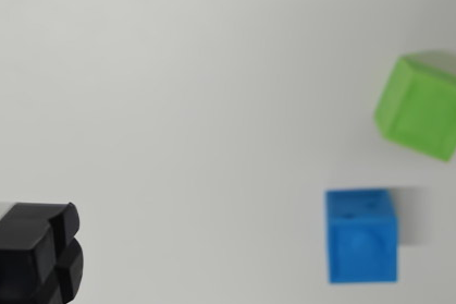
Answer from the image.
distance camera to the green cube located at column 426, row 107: 0.405 meters
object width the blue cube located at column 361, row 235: 0.055 meters
